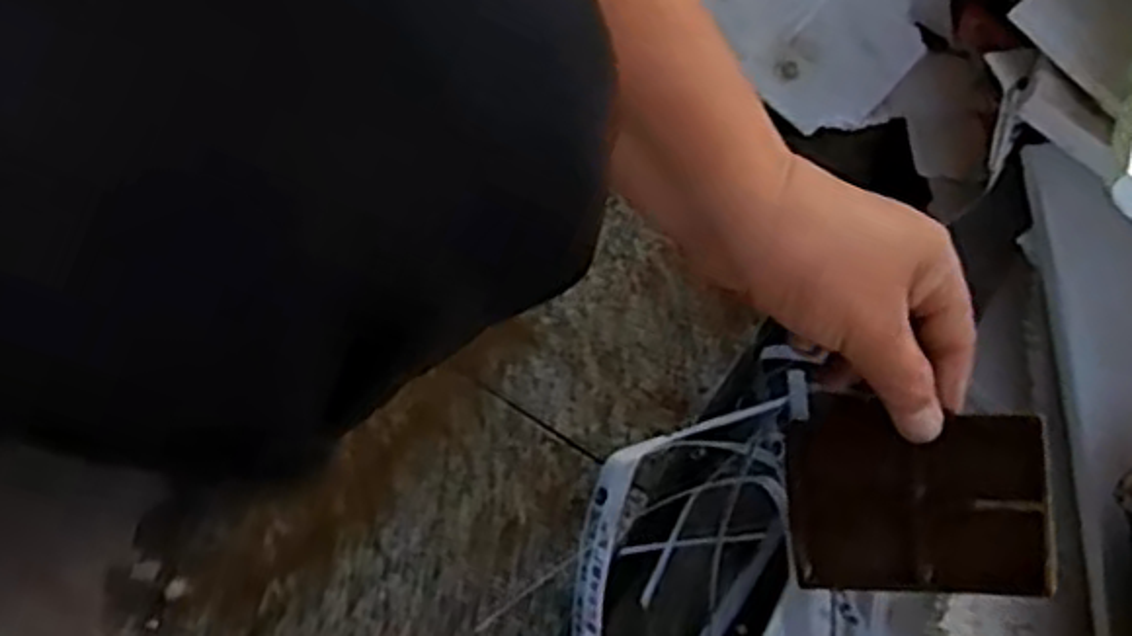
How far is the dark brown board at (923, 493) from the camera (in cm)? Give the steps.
Edge pixels: (787, 493), (1048, 493)
True span ≈ 10.2 cm
Span in pixels = 1048 - 787 = 261 px
Focal length ≈ 1130 px
Depth = focal length * true span / span in pixels = 1130 * 10.2 / 261 = 44.2 cm
